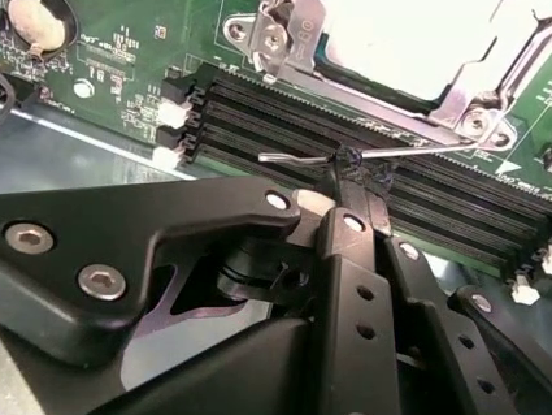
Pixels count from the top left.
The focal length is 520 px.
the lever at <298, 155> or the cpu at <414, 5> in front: The cpu
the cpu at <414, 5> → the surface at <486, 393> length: 4.1 inches
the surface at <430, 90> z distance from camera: 6.2 inches
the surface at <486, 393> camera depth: 3.1 inches
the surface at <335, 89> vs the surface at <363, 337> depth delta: 3.6 inches
